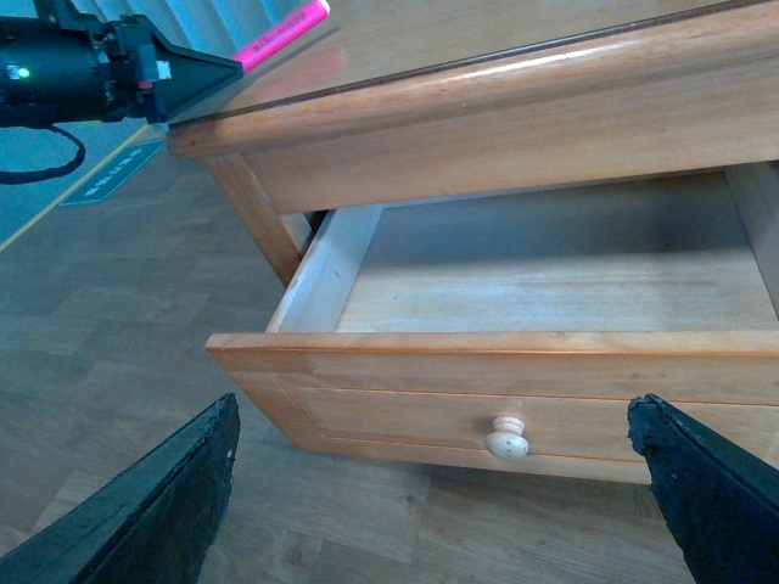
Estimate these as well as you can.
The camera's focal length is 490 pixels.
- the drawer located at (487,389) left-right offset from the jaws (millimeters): right by 45
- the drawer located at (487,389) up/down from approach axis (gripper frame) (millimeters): down by 106
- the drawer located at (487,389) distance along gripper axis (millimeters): 129
